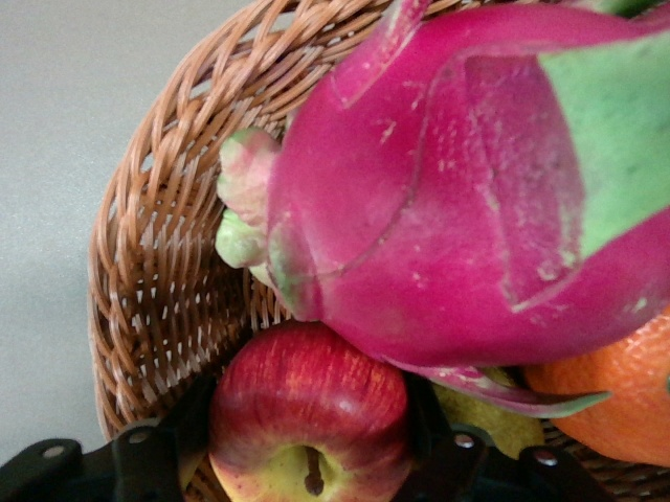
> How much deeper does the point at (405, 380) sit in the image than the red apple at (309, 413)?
0.8 inches
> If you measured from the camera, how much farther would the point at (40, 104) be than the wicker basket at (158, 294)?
1.7 inches
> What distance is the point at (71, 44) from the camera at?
6.9 inches
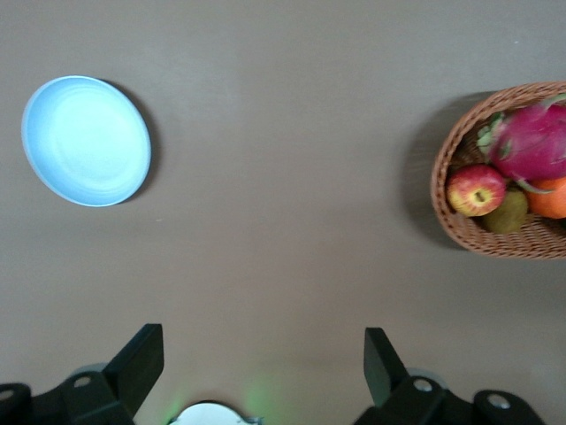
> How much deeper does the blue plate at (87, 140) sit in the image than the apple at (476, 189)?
3.2 inches
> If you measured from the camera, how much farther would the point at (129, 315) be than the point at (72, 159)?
3.6 inches
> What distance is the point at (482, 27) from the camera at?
18.6 inches
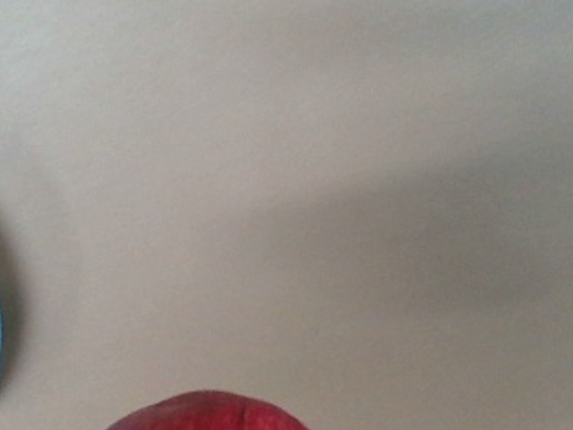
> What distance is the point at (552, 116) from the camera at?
14.7 inches
